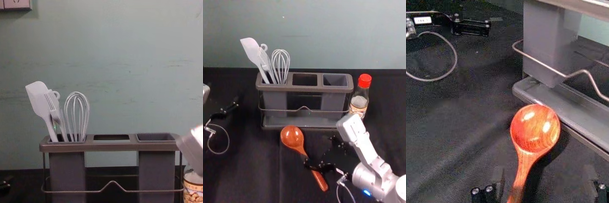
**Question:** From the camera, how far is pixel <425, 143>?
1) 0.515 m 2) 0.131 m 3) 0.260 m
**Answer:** 3

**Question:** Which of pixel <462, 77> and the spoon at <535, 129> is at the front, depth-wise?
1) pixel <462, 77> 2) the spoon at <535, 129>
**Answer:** 2

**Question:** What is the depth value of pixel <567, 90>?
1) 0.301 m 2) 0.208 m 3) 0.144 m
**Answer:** 1

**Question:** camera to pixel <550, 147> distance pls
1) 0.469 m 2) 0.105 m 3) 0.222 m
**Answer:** 3

